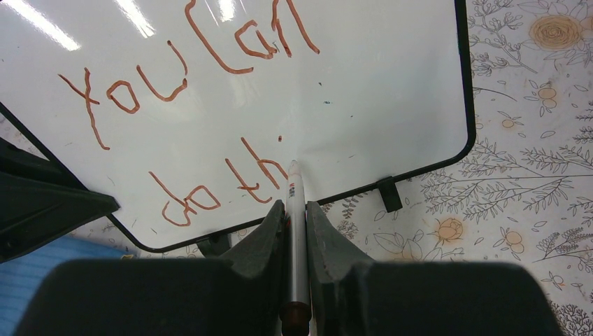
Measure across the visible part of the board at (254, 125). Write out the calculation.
Actual size ≈ 31.8 cm
Endpoints: (20, 125), (473, 125)
Size in the image = 473 − 20 = 453 px
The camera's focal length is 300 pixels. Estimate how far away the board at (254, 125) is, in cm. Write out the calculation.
Distance = focal length × actual size / size in the image = 300 × 31.8 / 453 = 21.1 cm
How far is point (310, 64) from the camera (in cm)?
18.7
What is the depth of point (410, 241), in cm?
24.7
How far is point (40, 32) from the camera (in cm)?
17.7
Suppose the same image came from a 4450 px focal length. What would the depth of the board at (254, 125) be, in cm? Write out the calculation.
Distance = focal length × actual size / size in the image = 4450 × 31.8 / 453 = 312.4 cm
